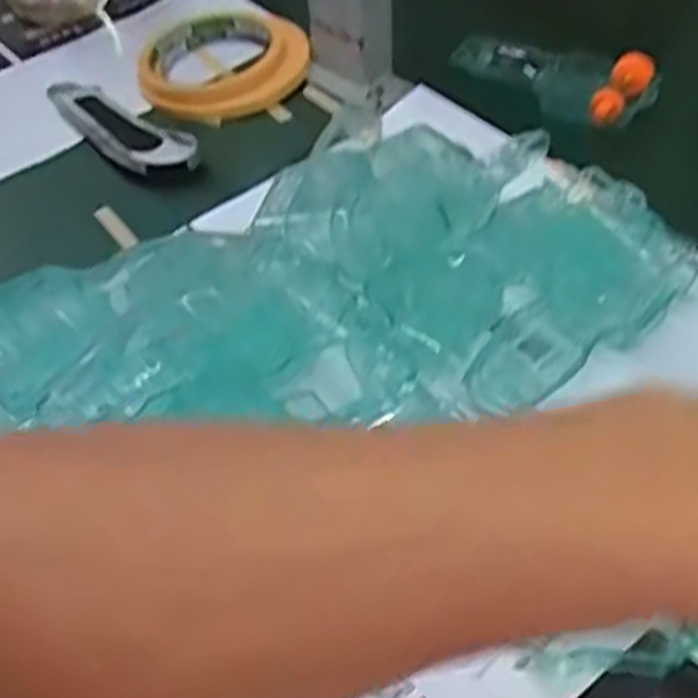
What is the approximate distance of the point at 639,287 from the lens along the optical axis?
38.9 cm

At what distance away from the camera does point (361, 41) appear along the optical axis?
1.772 ft

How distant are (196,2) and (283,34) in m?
0.133

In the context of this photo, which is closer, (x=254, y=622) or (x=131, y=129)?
(x=254, y=622)

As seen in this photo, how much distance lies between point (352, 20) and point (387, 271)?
0.228 m

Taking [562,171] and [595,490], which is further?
[562,171]

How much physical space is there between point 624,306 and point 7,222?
13.51 inches

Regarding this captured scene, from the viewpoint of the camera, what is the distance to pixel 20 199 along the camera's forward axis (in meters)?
0.514

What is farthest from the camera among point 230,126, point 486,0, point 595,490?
point 486,0

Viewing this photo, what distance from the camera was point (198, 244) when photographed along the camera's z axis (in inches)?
14.96

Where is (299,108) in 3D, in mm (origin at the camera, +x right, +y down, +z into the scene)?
(-31, -150, 566)

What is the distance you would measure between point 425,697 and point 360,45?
383 millimetres

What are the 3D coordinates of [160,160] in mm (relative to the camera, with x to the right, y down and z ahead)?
(-107, -107, 507)

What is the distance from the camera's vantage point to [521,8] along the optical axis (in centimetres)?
90.3

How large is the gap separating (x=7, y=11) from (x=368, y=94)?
1.103 ft

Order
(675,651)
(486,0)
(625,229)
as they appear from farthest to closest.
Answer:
1. (486,0)
2. (625,229)
3. (675,651)

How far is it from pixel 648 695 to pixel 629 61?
0.390 m

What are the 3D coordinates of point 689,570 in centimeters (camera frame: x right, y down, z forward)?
(7.3, 4.7, 19.6)

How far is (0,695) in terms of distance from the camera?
0.178 meters

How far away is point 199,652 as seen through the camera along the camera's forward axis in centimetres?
18.6

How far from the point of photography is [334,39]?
55.8cm

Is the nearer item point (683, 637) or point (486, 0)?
point (683, 637)

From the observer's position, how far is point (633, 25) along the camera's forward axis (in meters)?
0.917
